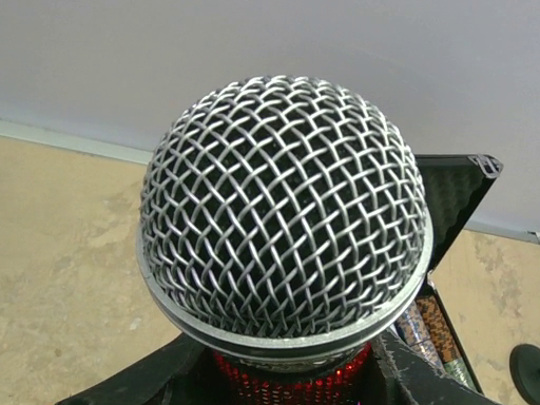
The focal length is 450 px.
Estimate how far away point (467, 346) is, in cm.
73.3
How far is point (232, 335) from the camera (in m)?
0.075
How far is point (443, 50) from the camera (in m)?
0.525
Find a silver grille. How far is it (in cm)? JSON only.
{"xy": [285, 222], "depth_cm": 6.9}
